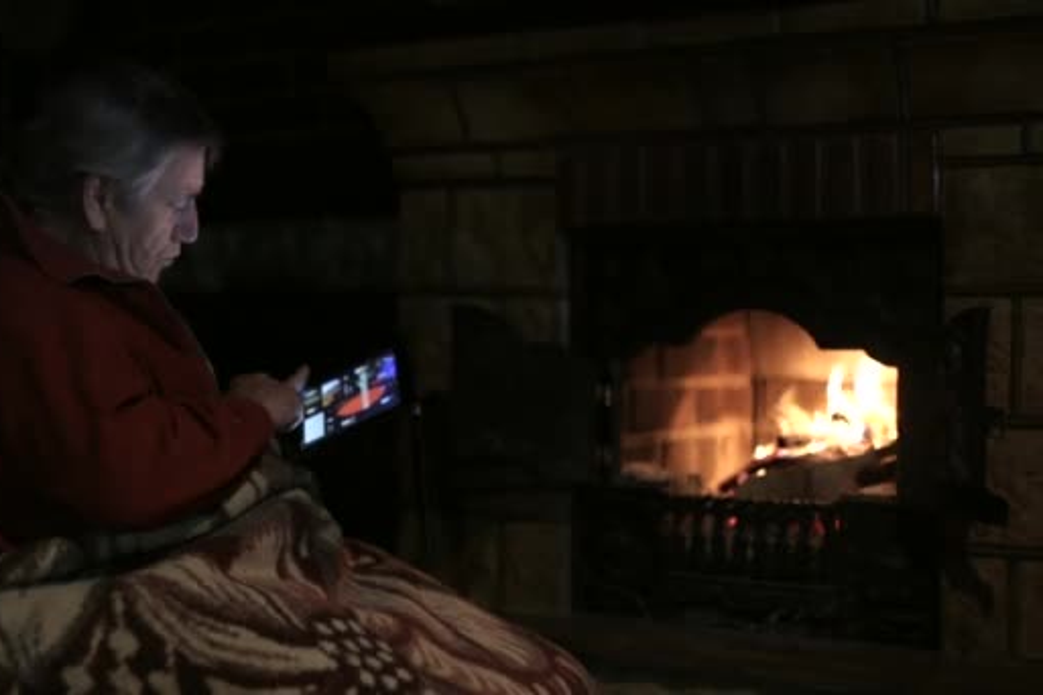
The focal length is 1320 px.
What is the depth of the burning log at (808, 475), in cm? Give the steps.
Endpoints: (718, 486), (896, 469)
True size ≈ 34.9 cm
Size in the image = √((896 − 718)² + (486 − 469)²) = 179 px
Depth = focal length × true size / size in the image = 1320 × 34.9 / 179 = 257.4 cm
